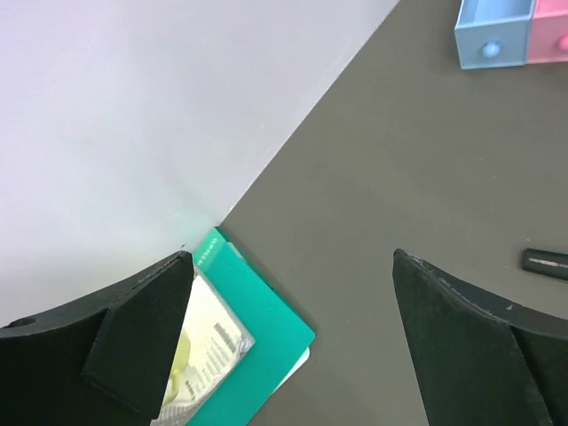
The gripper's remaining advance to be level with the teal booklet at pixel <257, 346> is 3 inches.
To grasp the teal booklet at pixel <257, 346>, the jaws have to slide left.
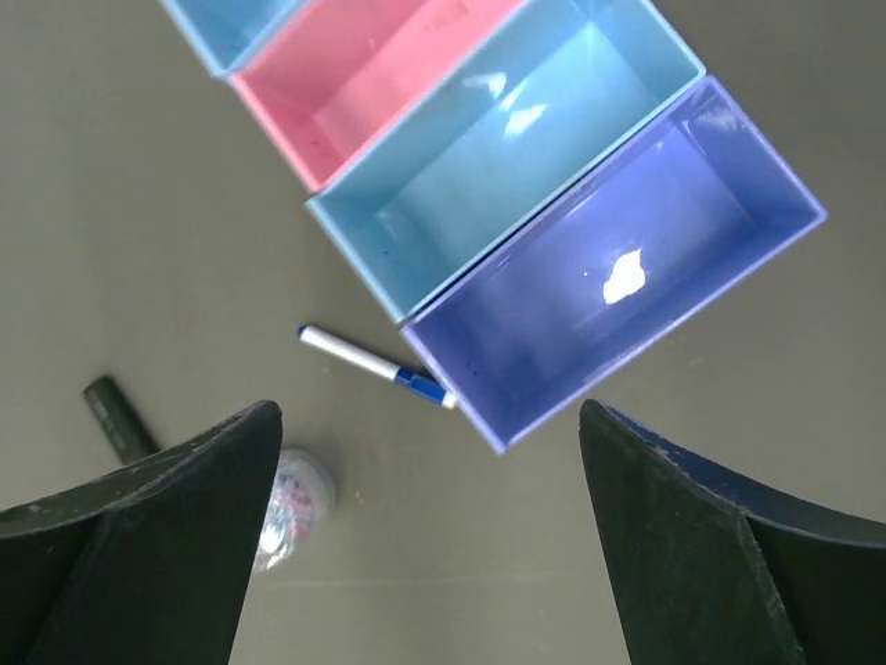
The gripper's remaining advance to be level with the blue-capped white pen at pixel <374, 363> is 5 inches.
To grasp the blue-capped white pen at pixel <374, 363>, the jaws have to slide left.
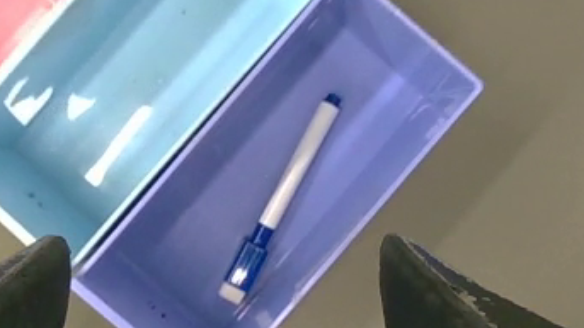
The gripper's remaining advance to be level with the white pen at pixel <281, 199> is 5 inches.
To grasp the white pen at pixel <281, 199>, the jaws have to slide right.
